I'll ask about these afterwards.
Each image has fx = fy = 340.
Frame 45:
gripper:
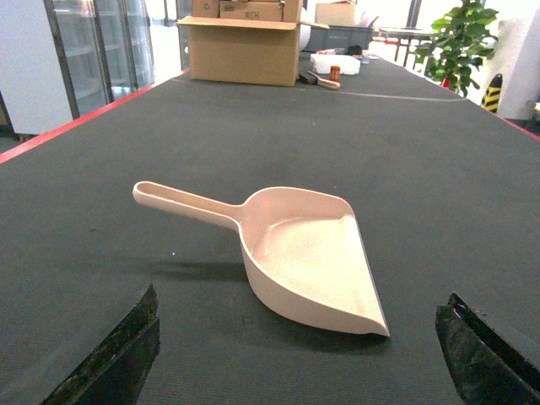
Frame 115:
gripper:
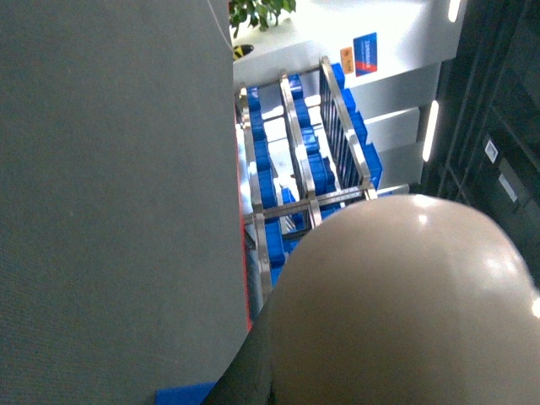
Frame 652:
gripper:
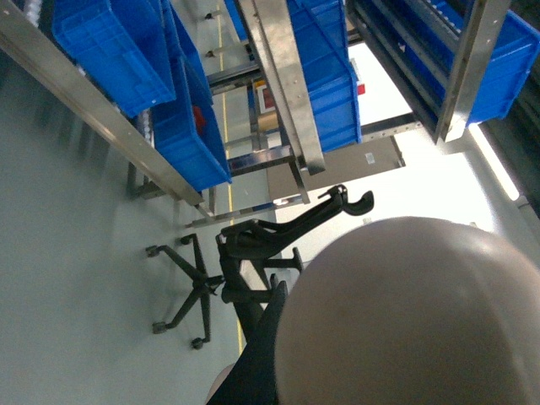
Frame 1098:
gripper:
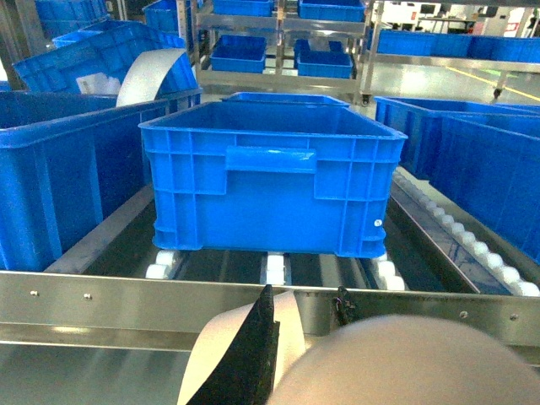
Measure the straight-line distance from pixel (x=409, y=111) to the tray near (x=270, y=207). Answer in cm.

66.4 centimetres.

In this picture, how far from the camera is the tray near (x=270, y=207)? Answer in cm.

42.4 centimetres.

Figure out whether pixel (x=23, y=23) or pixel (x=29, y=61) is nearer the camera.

Pixel (x=29, y=61).

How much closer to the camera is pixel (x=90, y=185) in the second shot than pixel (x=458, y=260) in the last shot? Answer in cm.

10.4 centimetres.

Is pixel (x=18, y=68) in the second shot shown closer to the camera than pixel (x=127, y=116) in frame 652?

Yes.

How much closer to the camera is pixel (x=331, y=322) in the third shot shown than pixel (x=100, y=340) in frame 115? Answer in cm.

22.1 centimetres.

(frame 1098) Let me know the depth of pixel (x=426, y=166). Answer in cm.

83.2 centimetres.

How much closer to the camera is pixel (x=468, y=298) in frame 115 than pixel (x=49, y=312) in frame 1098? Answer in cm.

30.9 centimetres.

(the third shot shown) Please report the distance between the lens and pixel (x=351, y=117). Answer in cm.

127.5 centimetres.

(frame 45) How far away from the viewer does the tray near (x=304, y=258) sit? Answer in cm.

43.9 centimetres.

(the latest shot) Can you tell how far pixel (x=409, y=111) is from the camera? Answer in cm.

91.1 centimetres.

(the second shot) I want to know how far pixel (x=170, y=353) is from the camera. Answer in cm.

40.1 centimetres.

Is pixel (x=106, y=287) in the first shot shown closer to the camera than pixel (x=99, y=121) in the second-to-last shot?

Yes.

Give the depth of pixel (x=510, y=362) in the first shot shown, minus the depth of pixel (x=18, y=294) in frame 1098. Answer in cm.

-29.3 centimetres.

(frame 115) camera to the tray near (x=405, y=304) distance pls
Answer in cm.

6.8 centimetres.

